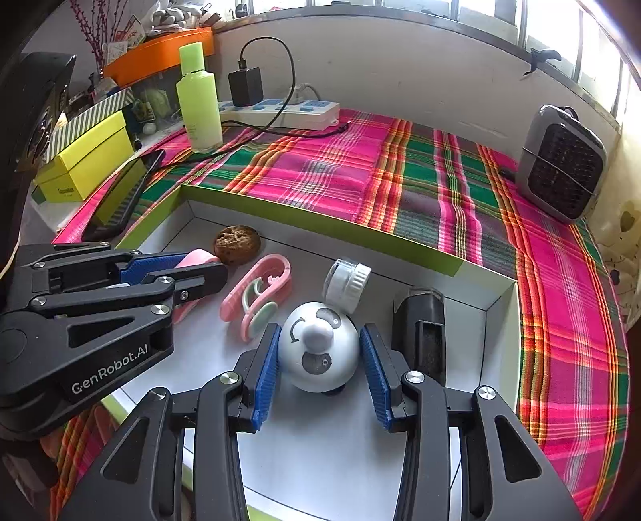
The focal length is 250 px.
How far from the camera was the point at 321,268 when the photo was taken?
0.504ft

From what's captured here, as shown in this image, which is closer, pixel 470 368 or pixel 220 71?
pixel 470 368

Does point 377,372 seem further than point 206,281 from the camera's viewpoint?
No

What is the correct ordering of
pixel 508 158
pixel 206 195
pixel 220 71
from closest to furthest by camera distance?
1. pixel 206 195
2. pixel 508 158
3. pixel 220 71

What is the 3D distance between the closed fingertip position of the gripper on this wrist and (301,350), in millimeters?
29

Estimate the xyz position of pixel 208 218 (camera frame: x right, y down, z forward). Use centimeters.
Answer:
(-8.8, -4.1, 18.1)

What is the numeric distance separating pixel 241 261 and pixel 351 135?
0.775ft

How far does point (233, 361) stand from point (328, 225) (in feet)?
0.299

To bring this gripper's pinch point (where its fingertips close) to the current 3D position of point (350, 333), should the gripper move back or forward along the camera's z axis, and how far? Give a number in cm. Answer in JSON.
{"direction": "back", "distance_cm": 2.0}

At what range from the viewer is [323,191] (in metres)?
0.206

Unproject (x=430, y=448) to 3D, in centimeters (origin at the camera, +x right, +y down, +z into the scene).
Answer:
(2.8, 4.5, 4.5)

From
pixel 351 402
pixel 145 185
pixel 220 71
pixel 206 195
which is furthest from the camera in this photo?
pixel 220 71

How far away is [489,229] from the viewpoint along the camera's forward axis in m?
0.179

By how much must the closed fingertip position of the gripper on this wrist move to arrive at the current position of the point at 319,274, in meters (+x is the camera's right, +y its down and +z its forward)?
(0.000, -0.033, 0.022)

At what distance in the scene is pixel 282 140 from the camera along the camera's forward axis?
0.908ft

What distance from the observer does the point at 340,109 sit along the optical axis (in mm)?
362

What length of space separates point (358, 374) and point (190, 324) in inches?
3.97

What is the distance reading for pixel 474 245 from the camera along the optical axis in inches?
6.62

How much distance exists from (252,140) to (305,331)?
0.898ft

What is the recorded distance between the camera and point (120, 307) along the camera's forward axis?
71 mm

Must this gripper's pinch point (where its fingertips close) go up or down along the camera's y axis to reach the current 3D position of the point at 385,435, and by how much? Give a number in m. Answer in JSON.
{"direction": "down", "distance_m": 0.043}

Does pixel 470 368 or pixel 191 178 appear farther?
pixel 191 178

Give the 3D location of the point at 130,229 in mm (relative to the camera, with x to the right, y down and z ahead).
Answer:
(-184, -39, 189)

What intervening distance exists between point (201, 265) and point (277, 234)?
5.5 cm

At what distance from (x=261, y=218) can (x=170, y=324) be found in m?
0.096

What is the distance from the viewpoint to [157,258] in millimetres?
118

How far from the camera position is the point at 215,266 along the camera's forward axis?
5.11 inches
